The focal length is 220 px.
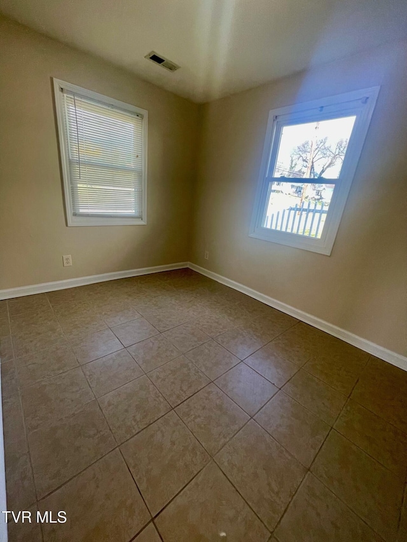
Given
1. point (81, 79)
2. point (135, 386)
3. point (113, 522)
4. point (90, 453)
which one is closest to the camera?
point (113, 522)

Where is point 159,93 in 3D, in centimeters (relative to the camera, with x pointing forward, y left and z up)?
(269, 54, 221)

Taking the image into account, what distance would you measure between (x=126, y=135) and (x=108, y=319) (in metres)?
2.16

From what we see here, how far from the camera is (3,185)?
6.59ft

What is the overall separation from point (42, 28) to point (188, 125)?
1.70 meters

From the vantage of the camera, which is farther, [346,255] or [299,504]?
[346,255]

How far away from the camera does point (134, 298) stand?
8.29 feet

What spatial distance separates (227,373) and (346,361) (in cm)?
105

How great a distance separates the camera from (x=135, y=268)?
10.4 ft

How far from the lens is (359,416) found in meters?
1.35

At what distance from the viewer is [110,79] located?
2303 mm

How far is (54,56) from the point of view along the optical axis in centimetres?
198

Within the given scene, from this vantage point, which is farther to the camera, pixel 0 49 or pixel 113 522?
pixel 0 49

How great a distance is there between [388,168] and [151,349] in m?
2.38

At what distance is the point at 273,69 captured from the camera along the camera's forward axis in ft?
6.80

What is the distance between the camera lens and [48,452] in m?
1.02

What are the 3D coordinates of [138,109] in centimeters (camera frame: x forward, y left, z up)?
(256, 78, 192)

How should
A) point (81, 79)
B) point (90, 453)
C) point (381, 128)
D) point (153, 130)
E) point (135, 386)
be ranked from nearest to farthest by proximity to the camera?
point (90, 453) → point (135, 386) → point (381, 128) → point (81, 79) → point (153, 130)

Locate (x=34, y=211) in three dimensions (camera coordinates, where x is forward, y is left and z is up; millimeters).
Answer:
(2217, 1737, 608)

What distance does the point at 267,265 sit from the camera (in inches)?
104

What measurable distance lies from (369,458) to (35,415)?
1.80 meters

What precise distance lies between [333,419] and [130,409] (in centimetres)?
123

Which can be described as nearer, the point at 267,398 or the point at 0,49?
the point at 267,398
